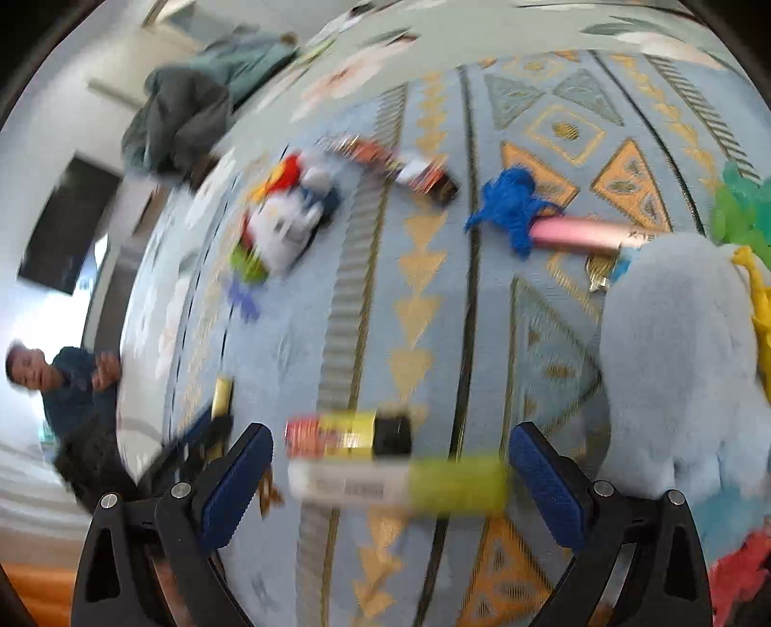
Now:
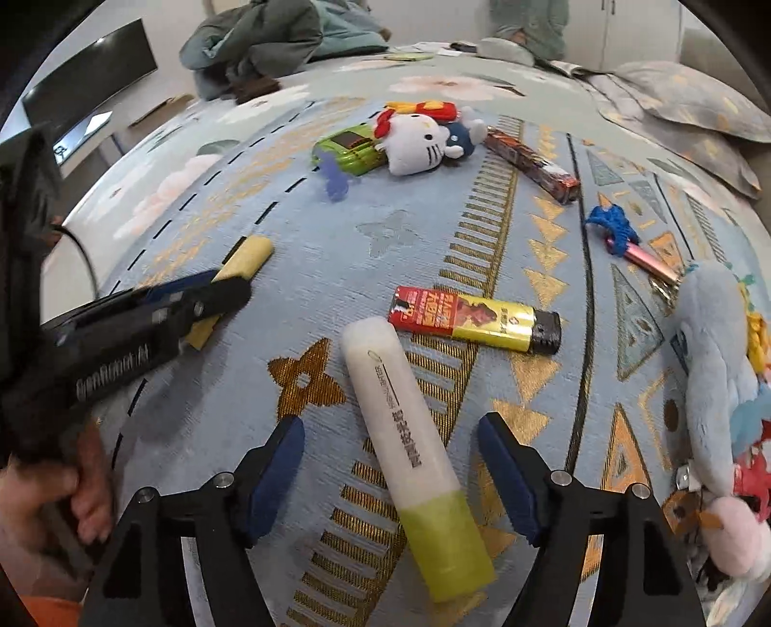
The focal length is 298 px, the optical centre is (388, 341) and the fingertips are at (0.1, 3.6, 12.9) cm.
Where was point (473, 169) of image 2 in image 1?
[343, 218]
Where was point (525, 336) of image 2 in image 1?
[366, 456]
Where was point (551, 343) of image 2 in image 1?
[398, 457]
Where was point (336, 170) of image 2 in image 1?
[243, 289]
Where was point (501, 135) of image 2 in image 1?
[360, 148]
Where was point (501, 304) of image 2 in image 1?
[354, 418]
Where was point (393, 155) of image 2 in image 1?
[267, 257]
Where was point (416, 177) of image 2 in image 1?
[297, 265]
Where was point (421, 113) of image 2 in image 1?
[268, 197]
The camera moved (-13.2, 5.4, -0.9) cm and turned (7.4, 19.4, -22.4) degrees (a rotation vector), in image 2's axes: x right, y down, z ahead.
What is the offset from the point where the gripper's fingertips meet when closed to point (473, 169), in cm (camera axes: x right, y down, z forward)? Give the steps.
In image 1: (343, 218)
Lens distortion: too large to triangulate
Depth ≈ 20.0 cm
Right of the camera ≈ 6.7 cm
Down from the camera ≈ -13.5 cm
From the fingertips = (right, down, depth) − fingertips = (6.7, -13.5, 20.0) − (0.1, 3.6, 12.9) = (6.6, -17.1, 7.1) cm
Between the fingers? no
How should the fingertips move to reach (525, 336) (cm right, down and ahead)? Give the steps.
In image 1: (366, 456)
Lens distortion: small
Corrected for the turn = (366, 456) rotated by (-7.4, -19.4, 22.4) degrees = (194, 477)
Shift in x = 194 − 525 = -331 px
Pixels from centre = 194 − 388 = -194 px
Depth = (focal length × move right − pixels from centre × move ahead) ÷ shift = (298 × (-13.2) − (-194) × (-0.9)) ÷ (-331) = (-3933.6 − 174.6) ÷ (-331) = -4108.2 ÷ (-331) = 12.4 cm
Right of the camera ≈ 6.1 cm
Down from the camera ≈ -0.2 cm
From the fingertips = (right, down, depth) − fingertips = (6.1, -0.2, 12.4) − (0.1, 3.6, 12.9) = (6.0, -3.8, -0.5) cm
Between the fingers? no
